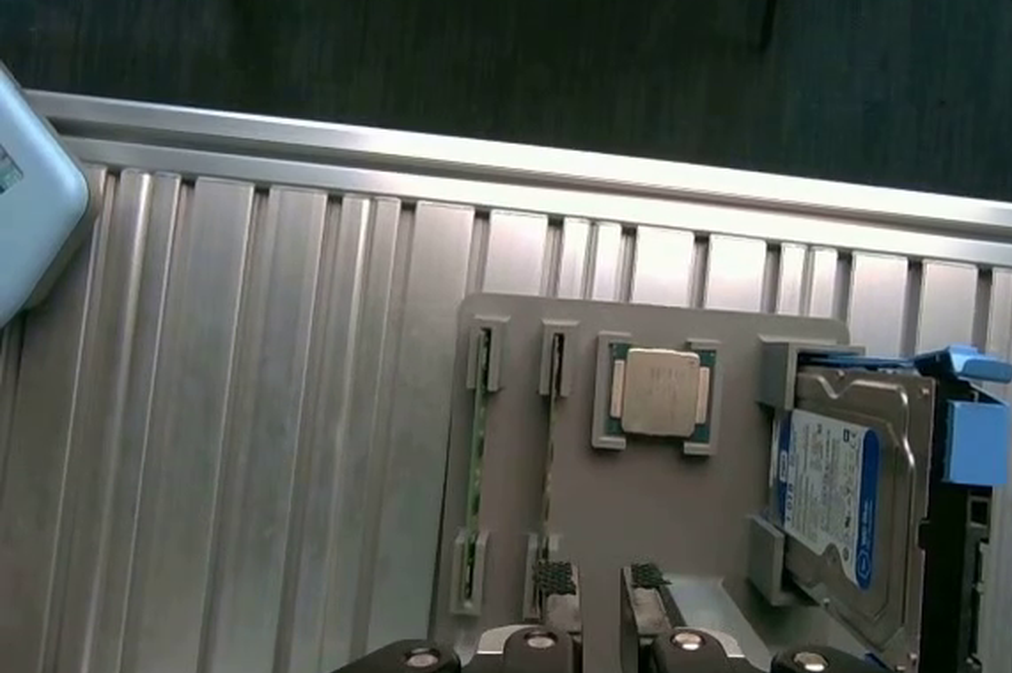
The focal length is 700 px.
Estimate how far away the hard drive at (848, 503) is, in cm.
27.5
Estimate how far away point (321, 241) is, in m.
0.37
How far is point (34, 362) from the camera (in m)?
0.36
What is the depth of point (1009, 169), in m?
1.28
